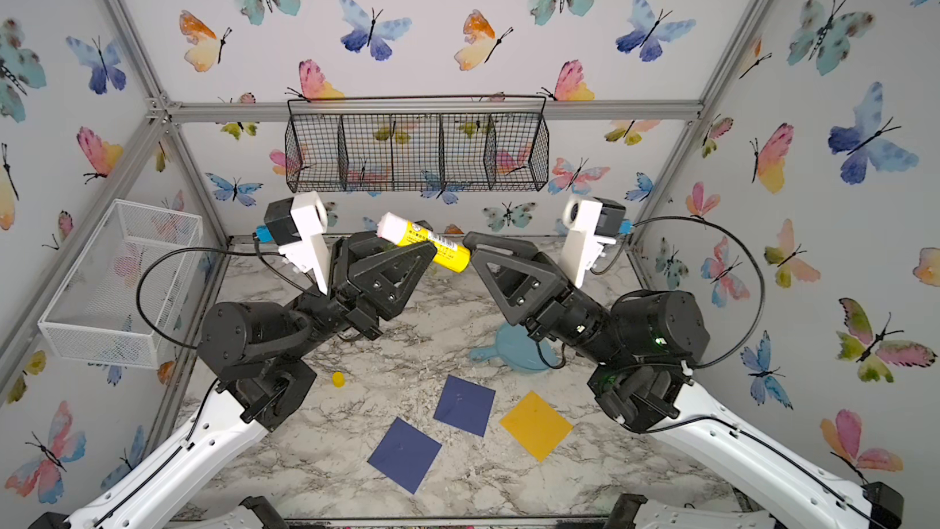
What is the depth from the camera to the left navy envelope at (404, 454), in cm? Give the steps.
Real size ≈ 11.0 cm
Edges: (380, 438), (427, 469)
Size in pixels = √((427 − 380)² + (469 − 438)²) = 56 px
Focal length ≈ 430 px
Depth = focal length × real size / size in pixels = 430 × 11.0 / 56 = 84.5 cm
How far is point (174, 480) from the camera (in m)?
0.41
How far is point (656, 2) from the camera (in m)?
0.82
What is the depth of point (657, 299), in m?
0.40
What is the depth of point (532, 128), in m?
0.96
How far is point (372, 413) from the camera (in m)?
0.91
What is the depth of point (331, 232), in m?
1.26
